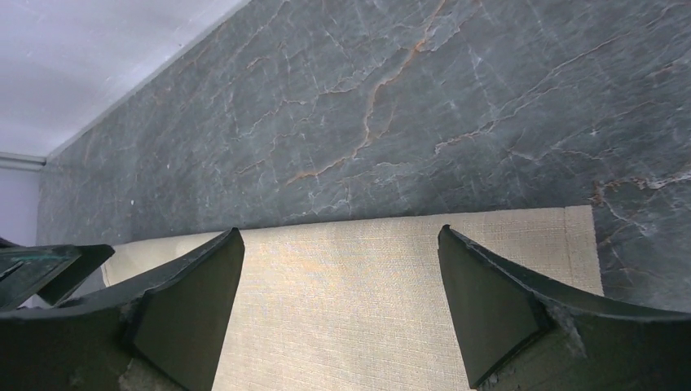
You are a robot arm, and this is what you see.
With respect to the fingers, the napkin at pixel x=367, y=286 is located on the right.
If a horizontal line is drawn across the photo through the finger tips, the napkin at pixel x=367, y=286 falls below it.
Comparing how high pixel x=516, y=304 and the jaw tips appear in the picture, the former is lower.
